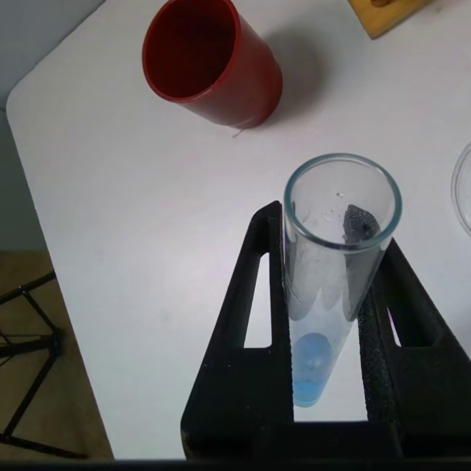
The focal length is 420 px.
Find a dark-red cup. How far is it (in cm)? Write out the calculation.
Pixel: (237, 90)
Edge pixels: (149, 27), (281, 89)
Span in the image = √((281 - 149)² + (89 - 27)²) = 146 px
Actual span ≈ 11.0 cm
Distance from the camera = focal length · actual span / span in the image = 420 · 11.0 / 146 = 31.6 cm
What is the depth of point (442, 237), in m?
0.305
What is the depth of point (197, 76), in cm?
35.1
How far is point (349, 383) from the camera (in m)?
0.323
